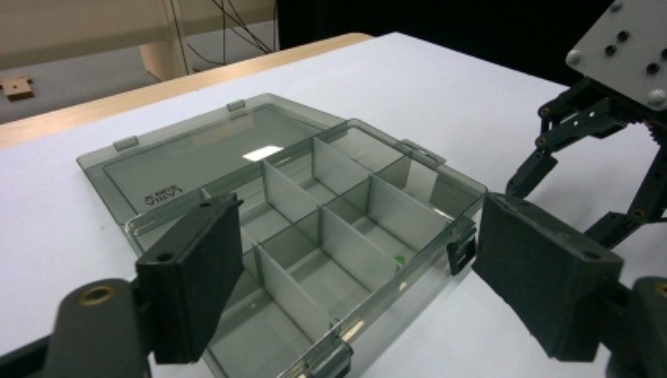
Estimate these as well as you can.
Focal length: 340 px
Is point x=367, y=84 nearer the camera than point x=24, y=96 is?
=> yes
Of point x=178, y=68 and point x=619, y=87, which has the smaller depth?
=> point x=619, y=87
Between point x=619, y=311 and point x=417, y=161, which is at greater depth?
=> point x=417, y=161
